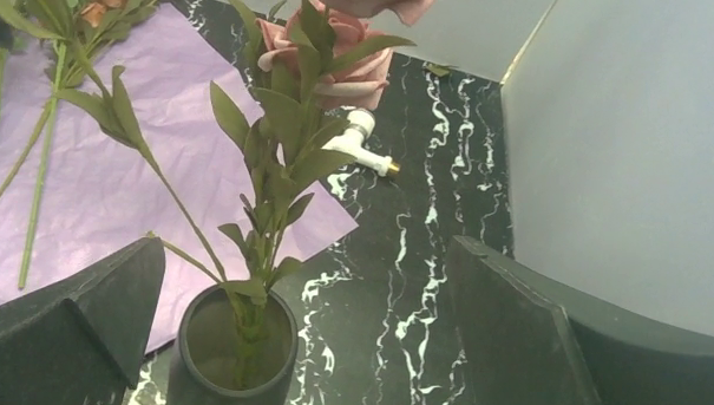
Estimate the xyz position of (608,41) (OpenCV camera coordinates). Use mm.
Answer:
(274, -176, 576)

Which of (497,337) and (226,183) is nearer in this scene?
(497,337)

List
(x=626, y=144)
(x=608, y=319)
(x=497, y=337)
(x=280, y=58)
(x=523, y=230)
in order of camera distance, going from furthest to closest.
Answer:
(x=523, y=230) > (x=626, y=144) > (x=280, y=58) > (x=497, y=337) > (x=608, y=319)

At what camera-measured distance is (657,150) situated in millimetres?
457

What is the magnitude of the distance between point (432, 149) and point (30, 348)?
2.234 ft

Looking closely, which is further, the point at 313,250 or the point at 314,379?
the point at 313,250

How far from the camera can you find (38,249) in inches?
19.39

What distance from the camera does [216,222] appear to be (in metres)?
0.567

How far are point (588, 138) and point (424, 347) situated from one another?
0.934 feet

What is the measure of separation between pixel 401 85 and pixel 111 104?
2.046ft

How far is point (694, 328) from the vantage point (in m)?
0.384

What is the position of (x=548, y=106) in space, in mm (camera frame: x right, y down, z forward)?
(245, -124, 679)

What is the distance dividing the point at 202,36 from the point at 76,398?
0.712 metres

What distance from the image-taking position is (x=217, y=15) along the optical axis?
757mm

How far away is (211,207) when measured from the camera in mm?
578

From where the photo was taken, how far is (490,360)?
0.118m

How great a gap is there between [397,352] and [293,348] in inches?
10.49

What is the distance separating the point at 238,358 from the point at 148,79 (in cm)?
47.0

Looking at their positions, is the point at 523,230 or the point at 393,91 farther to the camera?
the point at 393,91

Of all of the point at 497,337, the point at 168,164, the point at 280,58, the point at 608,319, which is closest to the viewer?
the point at 608,319

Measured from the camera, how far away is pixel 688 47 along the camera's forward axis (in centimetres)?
44.9

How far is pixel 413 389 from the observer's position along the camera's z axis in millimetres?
536

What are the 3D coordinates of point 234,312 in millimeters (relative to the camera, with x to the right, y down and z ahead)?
(-77, 68, 315)
